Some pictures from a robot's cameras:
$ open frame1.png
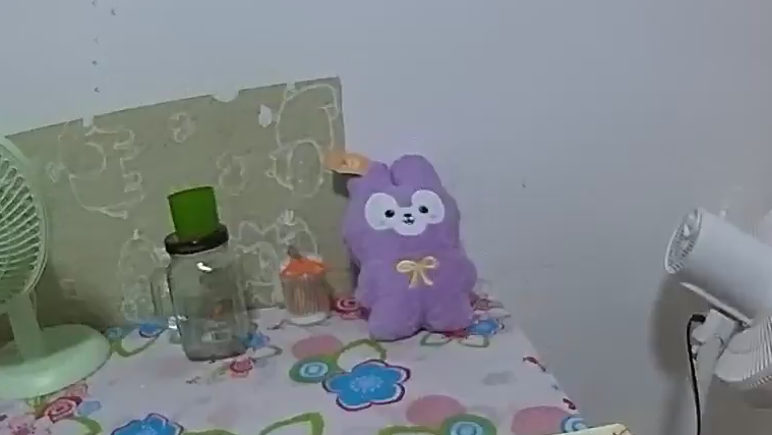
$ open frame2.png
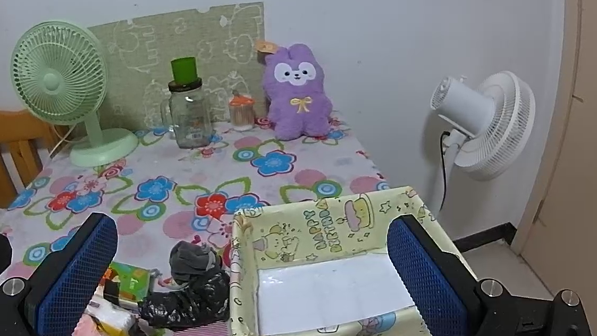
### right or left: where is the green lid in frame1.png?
Left.

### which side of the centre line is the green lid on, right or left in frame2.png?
Left.

